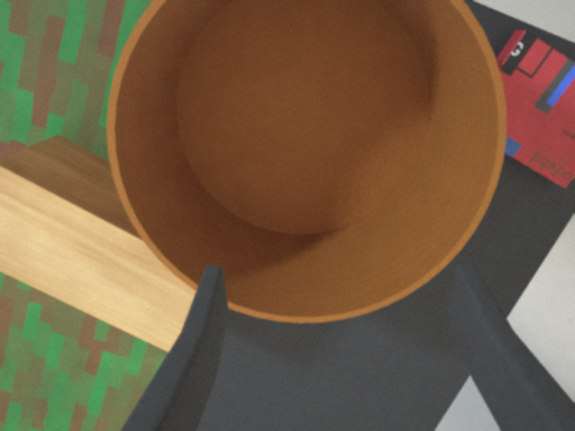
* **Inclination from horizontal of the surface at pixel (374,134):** 0°
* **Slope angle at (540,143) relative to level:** 0°
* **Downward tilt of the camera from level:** 68°
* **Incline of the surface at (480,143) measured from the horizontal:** 87°
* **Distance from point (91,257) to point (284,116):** 0.160 metres
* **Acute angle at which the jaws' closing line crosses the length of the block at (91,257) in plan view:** 33°
